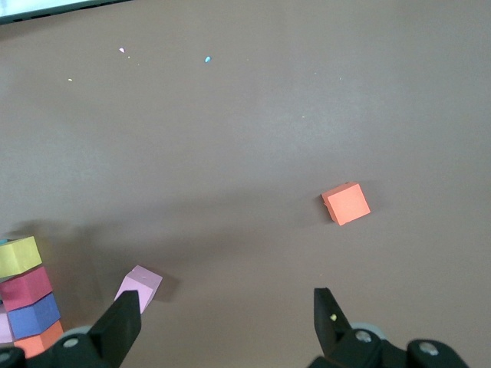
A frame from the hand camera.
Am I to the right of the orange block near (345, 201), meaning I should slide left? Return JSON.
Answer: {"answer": false}
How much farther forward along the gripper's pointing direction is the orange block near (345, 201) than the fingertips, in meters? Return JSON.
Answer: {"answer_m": 0.378}
